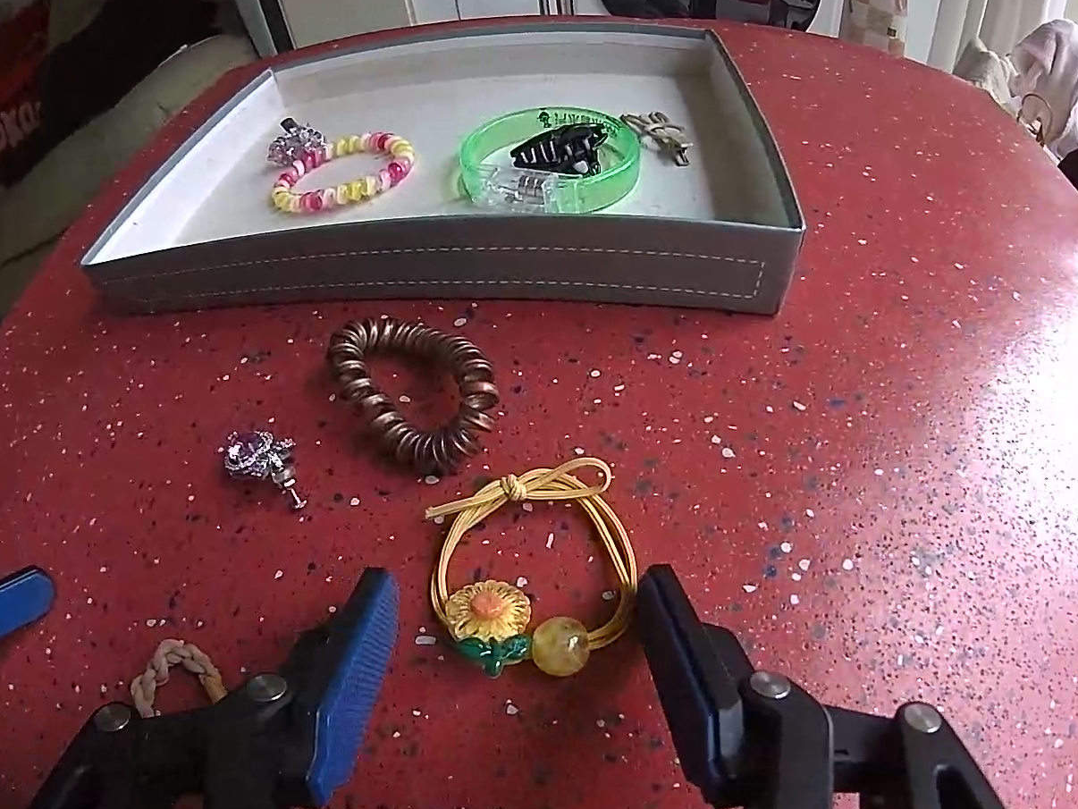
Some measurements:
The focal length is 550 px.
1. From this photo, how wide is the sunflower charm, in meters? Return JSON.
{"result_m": 0.019}
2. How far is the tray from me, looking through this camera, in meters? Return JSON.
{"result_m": 0.141}
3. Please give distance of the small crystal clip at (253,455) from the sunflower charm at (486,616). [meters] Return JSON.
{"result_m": 0.085}
